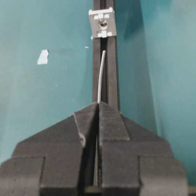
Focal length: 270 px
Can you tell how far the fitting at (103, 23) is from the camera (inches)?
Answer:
Looks like 8.5 inches.
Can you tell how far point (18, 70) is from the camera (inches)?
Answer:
Looks like 10.6 inches.
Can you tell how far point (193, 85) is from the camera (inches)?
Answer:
Looks like 9.2 inches.
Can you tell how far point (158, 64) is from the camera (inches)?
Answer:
Looks like 9.8 inches.
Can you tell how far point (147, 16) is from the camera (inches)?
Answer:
Looks like 11.1 inches.
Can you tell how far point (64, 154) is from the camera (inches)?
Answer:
Looks like 3.0 inches.
